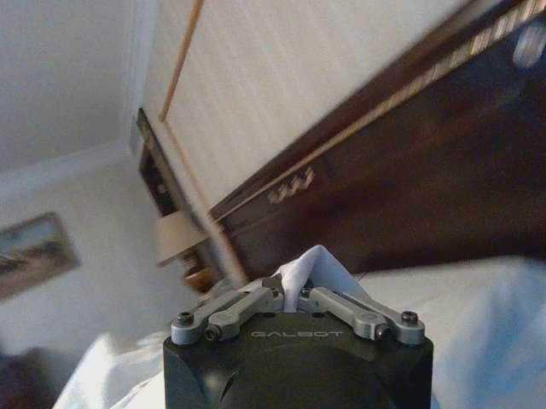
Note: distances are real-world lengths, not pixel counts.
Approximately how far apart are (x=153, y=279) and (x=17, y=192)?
1.545 metres

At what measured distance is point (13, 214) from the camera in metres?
3.123

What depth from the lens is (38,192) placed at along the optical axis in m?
3.272

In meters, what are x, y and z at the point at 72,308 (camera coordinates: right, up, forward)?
(-1.851, -0.953, 3.116)

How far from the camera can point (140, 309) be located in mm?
3368

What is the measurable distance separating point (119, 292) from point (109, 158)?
1470mm

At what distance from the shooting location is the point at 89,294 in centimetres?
319.8

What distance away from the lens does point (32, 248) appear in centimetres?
311.0

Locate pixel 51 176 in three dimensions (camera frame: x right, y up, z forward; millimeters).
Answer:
(-2195, 306, 3347)

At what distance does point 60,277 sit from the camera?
314.1 cm

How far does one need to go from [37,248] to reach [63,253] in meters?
0.221

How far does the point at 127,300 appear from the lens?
333.9 cm

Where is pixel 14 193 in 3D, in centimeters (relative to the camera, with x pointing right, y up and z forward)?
(-244.1, 12.7, 318.1)

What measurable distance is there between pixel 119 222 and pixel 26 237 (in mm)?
826

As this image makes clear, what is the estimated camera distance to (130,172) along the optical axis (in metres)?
3.772

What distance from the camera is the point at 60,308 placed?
3075 millimetres
